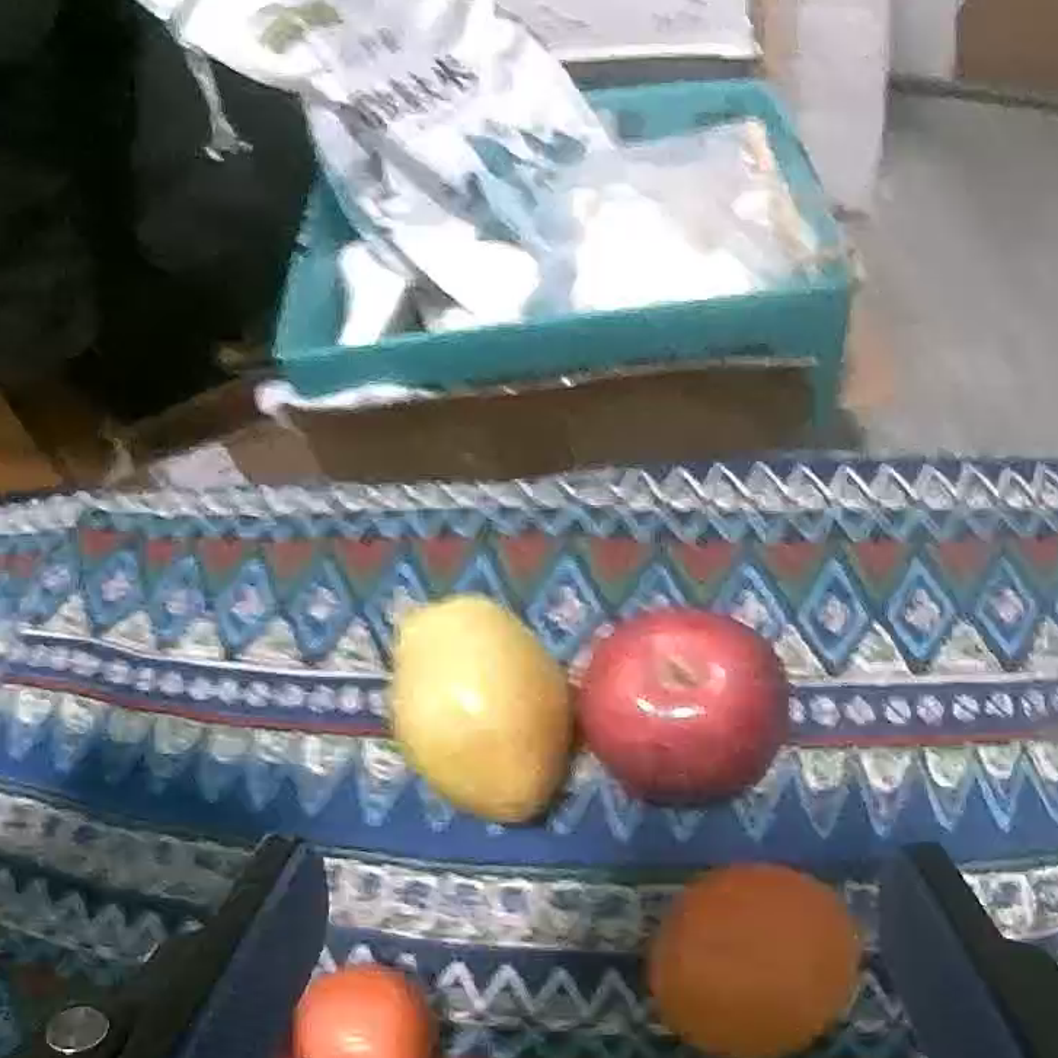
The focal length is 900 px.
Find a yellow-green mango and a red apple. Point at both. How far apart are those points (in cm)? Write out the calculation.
Yellow-green mango: pixel (482, 709), depth ≈ 29.5 cm
Red apple: pixel (683, 705), depth ≈ 28.8 cm
Offset in the image plane ≈ 6.6 cm
Depth offset = 29.5 - 28.8 = 0.7 cm
Straight-line distance = √(offset in the image plane² + depth offset²) = √(6.6² + 0.7²) = 6.6 cm
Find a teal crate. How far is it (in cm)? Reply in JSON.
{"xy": [581, 323], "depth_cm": 49.0}
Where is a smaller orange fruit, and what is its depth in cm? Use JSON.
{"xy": [366, 1032], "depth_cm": 25.3}
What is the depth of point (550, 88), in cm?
57.1
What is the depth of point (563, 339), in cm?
50.0
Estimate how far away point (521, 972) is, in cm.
30.0
